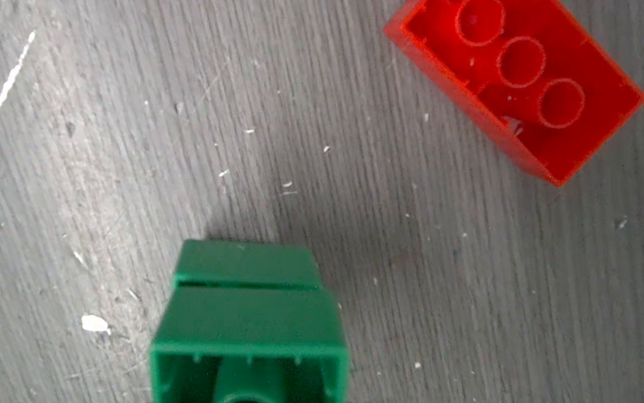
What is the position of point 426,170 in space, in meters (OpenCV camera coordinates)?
(0.034, -0.010, 0.159)

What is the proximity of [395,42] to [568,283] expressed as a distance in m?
0.10

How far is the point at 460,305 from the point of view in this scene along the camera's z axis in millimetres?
175

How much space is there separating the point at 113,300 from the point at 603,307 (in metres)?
0.17

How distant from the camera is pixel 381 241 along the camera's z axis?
0.540 feet

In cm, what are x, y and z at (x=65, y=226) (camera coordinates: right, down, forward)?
(-8.9, 0.8, 15.0)

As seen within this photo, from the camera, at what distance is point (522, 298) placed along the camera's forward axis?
0.579 feet

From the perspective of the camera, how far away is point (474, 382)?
184 millimetres

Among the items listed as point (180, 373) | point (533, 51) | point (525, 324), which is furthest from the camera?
point (525, 324)

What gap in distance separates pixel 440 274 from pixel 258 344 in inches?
4.29

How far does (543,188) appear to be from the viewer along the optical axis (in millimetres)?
166

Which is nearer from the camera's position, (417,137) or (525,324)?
(417,137)

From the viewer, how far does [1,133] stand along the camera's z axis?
13.9 cm

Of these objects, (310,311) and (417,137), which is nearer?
(310,311)

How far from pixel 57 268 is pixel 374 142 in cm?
11.8

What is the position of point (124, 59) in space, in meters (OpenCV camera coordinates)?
(-0.063, -0.042, 0.137)

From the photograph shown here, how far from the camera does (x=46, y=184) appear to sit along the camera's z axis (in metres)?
0.14

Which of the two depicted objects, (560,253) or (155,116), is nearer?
(155,116)

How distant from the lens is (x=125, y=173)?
147mm

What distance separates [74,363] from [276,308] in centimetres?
12.3

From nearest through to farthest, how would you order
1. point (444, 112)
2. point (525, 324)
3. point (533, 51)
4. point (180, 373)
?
1. point (180, 373)
2. point (533, 51)
3. point (444, 112)
4. point (525, 324)

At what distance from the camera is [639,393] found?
0.19 metres

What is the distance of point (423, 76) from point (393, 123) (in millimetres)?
16
